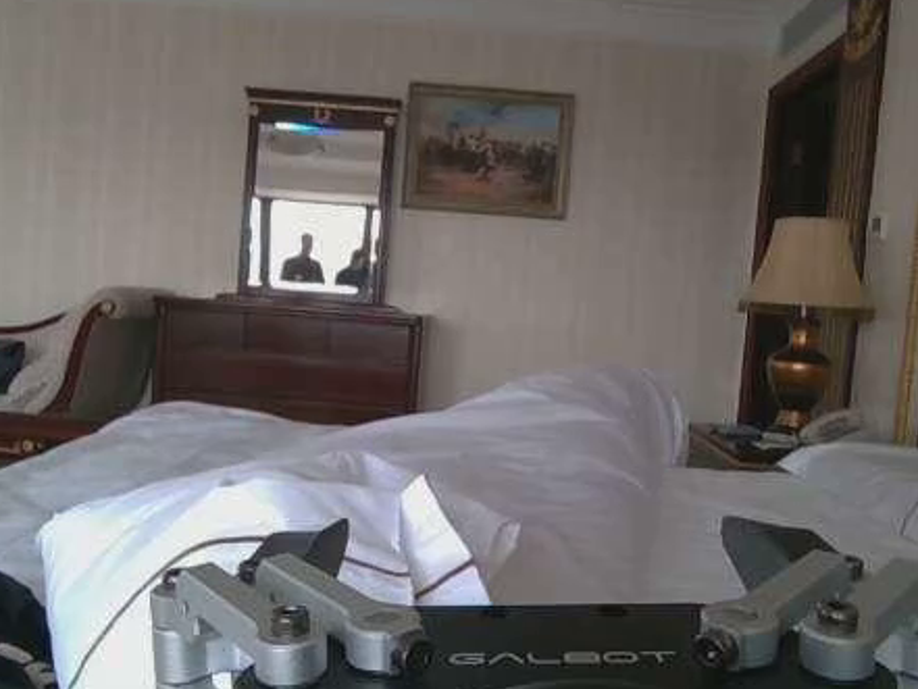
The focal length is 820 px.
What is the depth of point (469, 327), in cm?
403.4
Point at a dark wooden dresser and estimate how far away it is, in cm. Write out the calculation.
Position in the image: (325, 365)
Endpoints: (157, 352), (419, 369)
Span in pixels = sqrt((419 - 157)^2 + (369 - 352)^2) = 263 px
Physical span: about 113.3 cm
Depth = focal length * physical span / span in pixels = 820 * 113.3 / 263 = 353.3 cm
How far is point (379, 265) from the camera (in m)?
3.97
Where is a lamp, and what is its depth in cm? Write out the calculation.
Position in the image: (806, 277)
Endpoints: (782, 218), (827, 383)
Span in pixels = sqrt((827 - 782)^2 + (383 - 218)^2) = 171 px
Physical span: about 56.7 cm
Depth = focal length * physical span / span in pixels = 820 * 56.7 / 171 = 271.9 cm
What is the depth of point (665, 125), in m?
4.00
